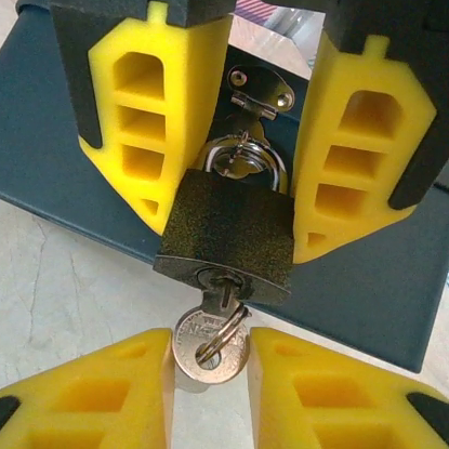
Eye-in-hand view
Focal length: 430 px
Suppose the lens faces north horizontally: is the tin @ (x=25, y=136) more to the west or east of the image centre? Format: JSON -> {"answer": "west"}
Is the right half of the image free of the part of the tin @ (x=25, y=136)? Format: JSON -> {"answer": "yes"}
